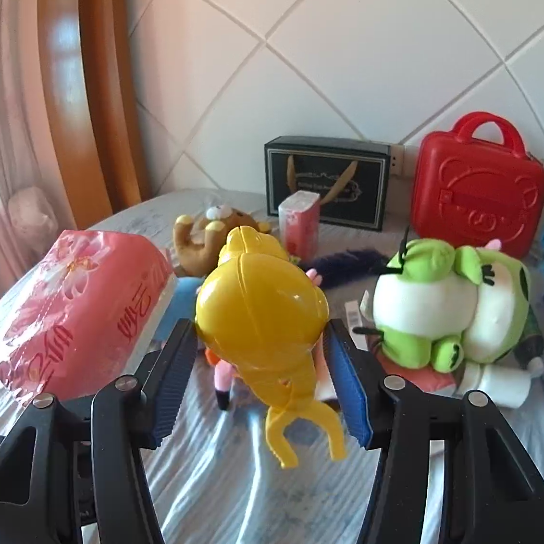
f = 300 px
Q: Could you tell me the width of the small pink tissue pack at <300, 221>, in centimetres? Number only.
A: 7.3
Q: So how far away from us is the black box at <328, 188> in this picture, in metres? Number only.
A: 0.624
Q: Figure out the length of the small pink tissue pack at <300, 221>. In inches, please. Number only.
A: 4.9
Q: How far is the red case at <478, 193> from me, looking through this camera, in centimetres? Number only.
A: 45.0
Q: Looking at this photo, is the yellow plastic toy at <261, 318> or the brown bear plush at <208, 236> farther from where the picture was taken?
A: brown bear plush
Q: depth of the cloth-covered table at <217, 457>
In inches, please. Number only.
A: 10.4
